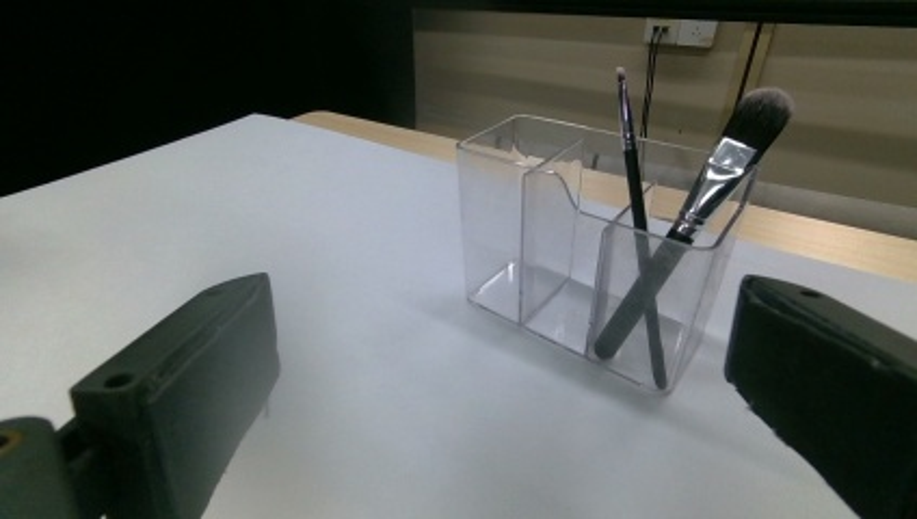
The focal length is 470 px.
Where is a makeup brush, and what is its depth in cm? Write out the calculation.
Position in the image: (762, 113)
Endpoints: (600, 357), (778, 89)
Apparent size = √((778 - 600)² + (357 - 89)²) = 322 px
Actual size ≈ 14.1 cm
Distance = focal length × actual size / apparent size = 470 × 14.1 / 322 = 20.6 cm
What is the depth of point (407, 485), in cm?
19.7
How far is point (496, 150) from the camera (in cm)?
25.7
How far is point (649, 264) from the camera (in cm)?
19.4
